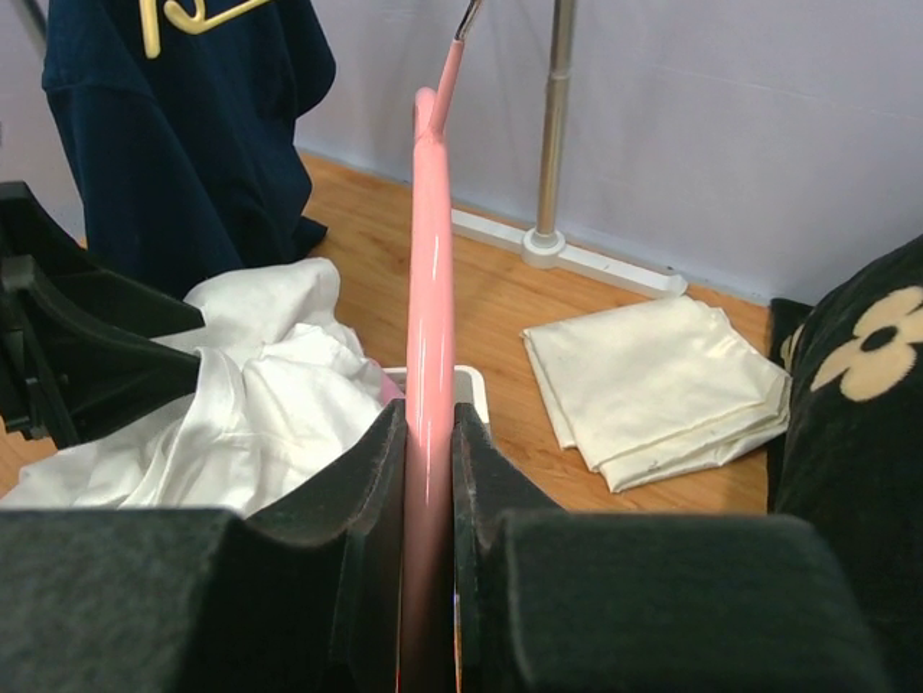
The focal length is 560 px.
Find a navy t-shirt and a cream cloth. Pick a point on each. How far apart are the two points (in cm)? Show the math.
Navy t-shirt: pixel (193, 184), depth: about 38.4 cm
Cream cloth: pixel (652, 386), depth: about 58.6 cm
Gap in the image plane: about 41.6 cm
Depth gap = 58.6 - 38.4 = 20.2 cm
Straight-line distance = sqrt(gap in the image plane^2 + depth gap^2) = sqrt(41.6^2 + 20.2^2) = 46.2 cm
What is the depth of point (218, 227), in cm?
41.4
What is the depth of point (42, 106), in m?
0.736
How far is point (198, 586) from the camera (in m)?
0.033
